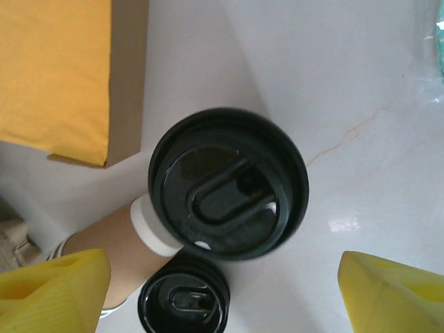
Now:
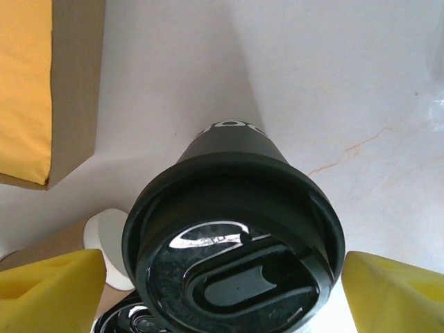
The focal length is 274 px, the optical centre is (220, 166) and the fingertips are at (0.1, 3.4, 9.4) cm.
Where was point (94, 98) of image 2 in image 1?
[140, 107]
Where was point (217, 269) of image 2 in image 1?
[208, 183]
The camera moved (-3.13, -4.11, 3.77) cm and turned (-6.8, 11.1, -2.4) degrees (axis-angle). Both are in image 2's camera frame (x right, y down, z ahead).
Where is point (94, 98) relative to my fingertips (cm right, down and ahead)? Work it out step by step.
Match in image 1: (140, 107)
Lens distortion: small
With the camera's turn undone = (140, 107) rotated by (6.8, -11.1, 2.4) degrees = (78, 60)
Parallax in y = 60 - 98 = -38 px
Pixels from centre = 60 - 166 = -106 px
Depth = (focal length · move down - pixels from centre · move ahead) / parallax = (274 · (-4.11) - (-106) · 3.77) / (-38) = (-1126.14 - (-399.62)) / (-38) = -726.52 / (-38) = 19.1 cm
Right of the camera = (x - centre x) · depth / focal length = (94 - 220) · 19.1 / 274 = -8.8 cm
Down from the camera = (y - centre y) · depth / focal length = (98 - 166) · 19.1 / 274 = -4.7 cm
From the fingertips = (right, down, depth) - fingertips = (-8.8, -4.7, 19.1) - (0.1, 3.4, 9.4) = (-8.9, -8.1, 9.7) cm
If I closed now, would that point be between the fingertips? no
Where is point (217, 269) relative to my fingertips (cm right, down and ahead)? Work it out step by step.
Match in image 1: (208, 183)
Lens distortion: small
With the camera's turn undone = (208, 183) rotated by (6.8, -11.1, 2.4) degrees = (154, 149)
Parallax in y = 149 - 269 = -120 px
Pixels from centre = 149 - 166 = -17 px
Depth = (focal length · move down - pixels from centre · move ahead) / parallax = (274 · (-4.11) - (-17) · 3.77) / (-120) = (-1126.14 - (-64.09)) / (-120) = -1062.05 / (-120) = 8.9 cm
Right of the camera = (x - centre x) · depth / focal length = (217 - 220) · 8.9 / 274 = -0.1 cm
Down from the camera = (y - centre y) · depth / focal length = (269 - 166) · 8.9 / 274 = 3.3 cm
From the fingertips = (right, down, depth) - fingertips = (-0.1, 3.3, 8.9) - (0.1, 3.4, 9.4) = (-0.2, -0.1, -0.5) cm
If I closed now, would that point be between the fingertips? yes
